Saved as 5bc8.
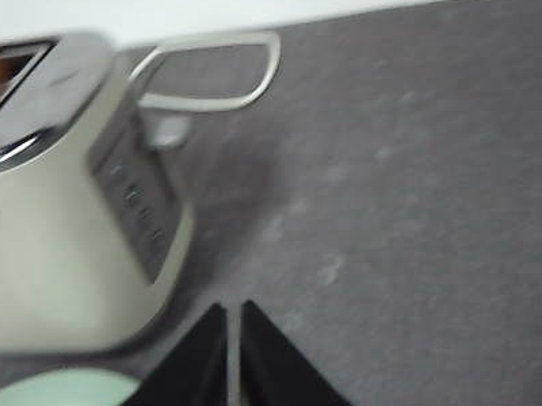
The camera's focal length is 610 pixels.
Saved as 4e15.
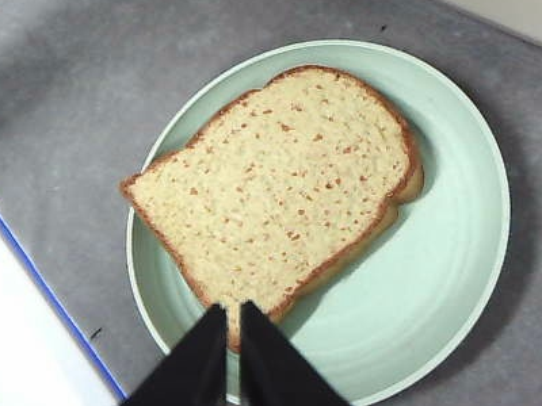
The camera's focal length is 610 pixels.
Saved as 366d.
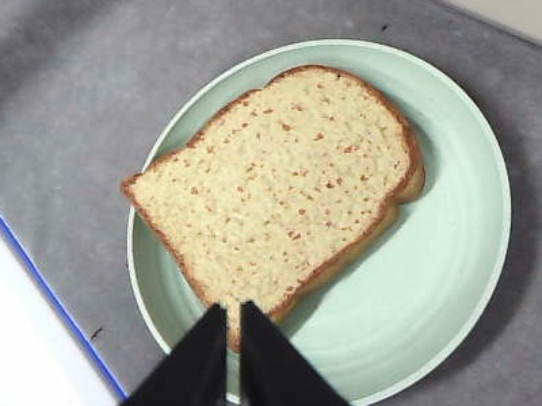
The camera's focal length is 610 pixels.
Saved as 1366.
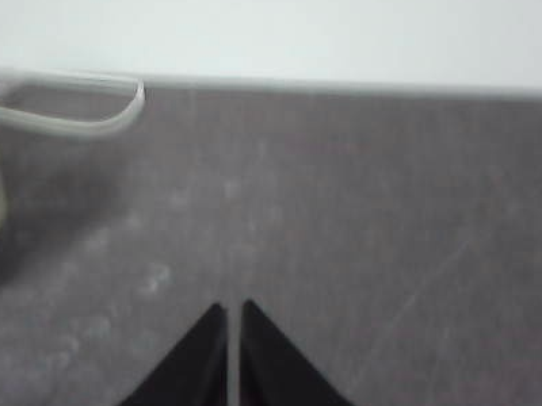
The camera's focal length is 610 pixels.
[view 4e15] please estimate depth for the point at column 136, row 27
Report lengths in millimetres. 439 millimetres
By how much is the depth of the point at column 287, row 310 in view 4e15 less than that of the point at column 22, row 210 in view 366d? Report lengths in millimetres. 107 millimetres
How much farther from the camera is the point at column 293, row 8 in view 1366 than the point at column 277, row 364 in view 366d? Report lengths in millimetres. 593 millimetres
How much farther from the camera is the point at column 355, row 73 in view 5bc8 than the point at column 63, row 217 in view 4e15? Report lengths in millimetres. 231 millimetres
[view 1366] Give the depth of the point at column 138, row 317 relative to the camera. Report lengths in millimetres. 350 millimetres
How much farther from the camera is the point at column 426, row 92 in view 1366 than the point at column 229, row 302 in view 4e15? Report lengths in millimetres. 407 millimetres
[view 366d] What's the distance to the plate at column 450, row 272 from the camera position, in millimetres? 302 millimetres
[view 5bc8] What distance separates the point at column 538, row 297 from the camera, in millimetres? 383 millimetres
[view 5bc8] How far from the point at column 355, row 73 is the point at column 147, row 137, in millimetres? 309 millimetres
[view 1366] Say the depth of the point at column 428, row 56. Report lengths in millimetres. 703 millimetres
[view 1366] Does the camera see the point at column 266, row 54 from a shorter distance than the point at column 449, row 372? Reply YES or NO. NO
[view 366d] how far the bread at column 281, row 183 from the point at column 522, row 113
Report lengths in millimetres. 128 millimetres
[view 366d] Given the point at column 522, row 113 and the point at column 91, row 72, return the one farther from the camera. The point at column 91, row 72
